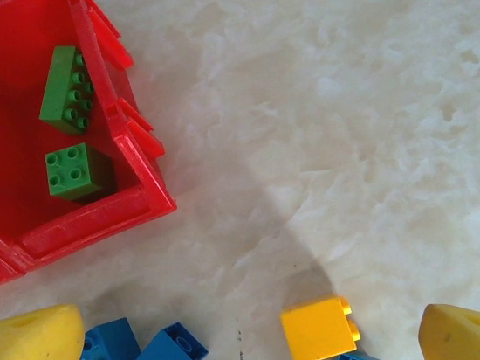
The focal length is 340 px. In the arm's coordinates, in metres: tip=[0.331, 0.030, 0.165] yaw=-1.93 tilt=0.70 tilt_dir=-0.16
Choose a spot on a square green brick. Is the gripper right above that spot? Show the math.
Square green brick: at (75, 171)
Spot straight below the gripper: (287, 292)
Gap right in the picture ≈ -0.143 m
Gap up in the picture ≈ 0.084 m
Picture right, in the arm's axes = (cos(yaw), sin(yaw)) = (cos(-1.93), sin(-1.93)) = (-0.352, -0.936)
Picture up, in the arm's axes = (-sin(yaw), cos(yaw)) = (0.936, -0.352)
Move = gap right × picture right + gap up × picture up = -0.143 × (-0.352, -0.936) + 0.084 × (0.936, -0.352) = (0.129, 0.104) m
Target = tip + move = (0.331, 0.030) + (0.129, 0.104) = (0.460, 0.134) m
Length of the move = √(0.129² + 0.104²) = 0.166 m
Lined up (within 0.02 m)? 0.166 ≥ 0.02, so no
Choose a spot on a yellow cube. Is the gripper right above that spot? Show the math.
Yellow cube: at (319, 330)
Spot straight below the gripper: (287, 292)
Gap right in the picture ≈ 0.022 m
Gap up in the picture ≈ -0.021 m
Picture right, in the arm's axes = (cos(yaw), sin(yaw)) = (cos(-1.93), sin(-1.93)) = (-0.352, -0.936)
Picture up, in the arm's axes = (-sin(yaw), cos(yaw)) = (0.936, -0.352)
Move = gap right × picture right + gap up × picture up = 0.022 × (-0.352, -0.936) + (-0.021) × (0.936, -0.352) = (-0.027, -0.013) m
Target = tip + move = (0.331, 0.030) + (-0.027, -0.013) = (0.304, 0.017) m
Length of the move = √((-0.027)² + (-0.013)²) = 0.030 m
Lined up (within 0.02 m)? 0.030 ≥ 0.02, so no
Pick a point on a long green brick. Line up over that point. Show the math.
Long green brick: at (69, 88)
Spot straight below the gripper: (287, 292)
Gap right in the picture ≈ -0.163 m
Gap up in the picture ≈ 0.156 m
Picture right, in the arm's axes = (cos(yaw), sin(yaw)) = (cos(-1.93), sin(-1.93)) = (-0.352, -0.936)
Picture up, in the arm's axes = (-sin(yaw), cos(yaw)) = (0.936, -0.352)
Move = gap right × picture right + gap up × picture up = -0.163 × (-0.352, -0.936) + 0.156 × (0.936, -0.352) = (0.203, 0.098) m
Target = tip + move = (0.331, 0.030) + (0.203, 0.098) = (0.534, 0.128) m
Length of the move = √(0.203² + 0.098²) = 0.225 m
Lined up before moving (within 0.02 m)? 0.225 ≥ 0.02, so no
